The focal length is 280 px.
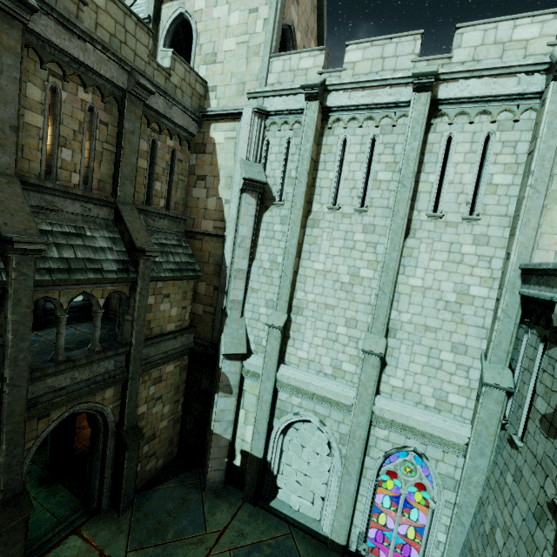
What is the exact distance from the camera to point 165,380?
1096 cm

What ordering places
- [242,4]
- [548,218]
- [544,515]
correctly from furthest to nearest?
[242,4]
[548,218]
[544,515]

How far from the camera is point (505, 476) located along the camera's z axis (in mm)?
6750

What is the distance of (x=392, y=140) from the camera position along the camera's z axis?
9.09 meters

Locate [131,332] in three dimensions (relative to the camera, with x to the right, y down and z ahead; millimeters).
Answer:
(-4756, 1764, 9031)

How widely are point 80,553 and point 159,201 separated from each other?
11595mm

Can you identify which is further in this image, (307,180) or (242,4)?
(242,4)

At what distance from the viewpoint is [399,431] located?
28.2 feet

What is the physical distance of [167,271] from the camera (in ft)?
33.3

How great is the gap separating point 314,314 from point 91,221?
7.82 m

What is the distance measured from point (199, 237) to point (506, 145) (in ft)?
35.9

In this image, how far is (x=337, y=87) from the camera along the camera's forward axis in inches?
372

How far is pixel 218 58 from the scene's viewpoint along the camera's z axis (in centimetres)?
1147

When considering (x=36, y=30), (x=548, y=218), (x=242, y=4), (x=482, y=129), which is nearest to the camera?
(x=36, y=30)

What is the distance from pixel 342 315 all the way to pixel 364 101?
7.16m

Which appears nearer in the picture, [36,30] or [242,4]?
[36,30]

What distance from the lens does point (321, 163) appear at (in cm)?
1007

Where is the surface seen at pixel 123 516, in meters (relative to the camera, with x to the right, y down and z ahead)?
(-5.34, 8.19, 9.58)

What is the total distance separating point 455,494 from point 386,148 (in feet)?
35.4

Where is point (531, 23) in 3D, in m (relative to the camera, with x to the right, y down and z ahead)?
(6.76, -6.81, 7.45)

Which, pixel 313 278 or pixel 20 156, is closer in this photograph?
pixel 20 156

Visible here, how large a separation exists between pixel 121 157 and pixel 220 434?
34.7ft

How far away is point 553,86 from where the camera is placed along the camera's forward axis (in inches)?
277
